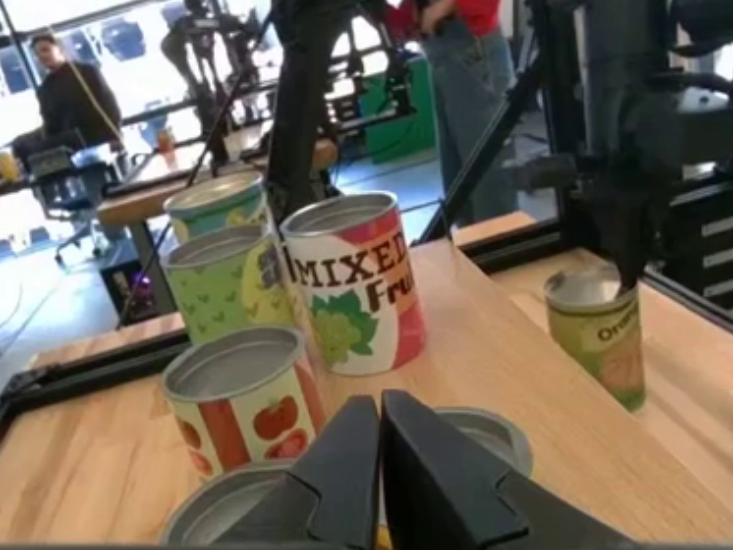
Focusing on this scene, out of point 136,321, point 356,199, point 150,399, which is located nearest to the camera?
point 356,199

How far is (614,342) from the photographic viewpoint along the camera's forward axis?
1.606 ft

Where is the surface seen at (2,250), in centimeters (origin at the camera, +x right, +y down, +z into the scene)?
(-247.1, -16.9, 413.0)

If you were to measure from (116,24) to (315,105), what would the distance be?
13.004 feet

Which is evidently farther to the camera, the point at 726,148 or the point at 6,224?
the point at 6,224

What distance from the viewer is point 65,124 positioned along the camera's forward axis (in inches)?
140.25

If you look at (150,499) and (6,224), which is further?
(6,224)

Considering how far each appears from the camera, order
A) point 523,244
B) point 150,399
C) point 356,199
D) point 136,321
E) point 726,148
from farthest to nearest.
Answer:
point 136,321 > point 523,244 > point 150,399 > point 726,148 > point 356,199

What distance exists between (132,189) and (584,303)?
187.0cm

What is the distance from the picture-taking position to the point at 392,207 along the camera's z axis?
1.093ft

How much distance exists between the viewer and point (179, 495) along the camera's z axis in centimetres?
51.6

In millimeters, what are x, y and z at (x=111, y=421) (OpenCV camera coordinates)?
(-276, 158, 659)

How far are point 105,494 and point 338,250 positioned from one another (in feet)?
1.23

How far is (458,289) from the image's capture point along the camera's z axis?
42.6 cm

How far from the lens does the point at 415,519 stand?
0.262 ft

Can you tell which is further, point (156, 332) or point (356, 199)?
point (156, 332)

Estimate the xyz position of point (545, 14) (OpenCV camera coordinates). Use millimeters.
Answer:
(187, -274, 702)

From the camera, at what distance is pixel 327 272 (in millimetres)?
326

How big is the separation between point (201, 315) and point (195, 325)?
0.01m

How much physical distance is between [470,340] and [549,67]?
46.5 centimetres

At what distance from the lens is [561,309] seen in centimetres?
50.3

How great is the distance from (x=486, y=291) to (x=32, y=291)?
4.26m

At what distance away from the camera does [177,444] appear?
0.59 meters
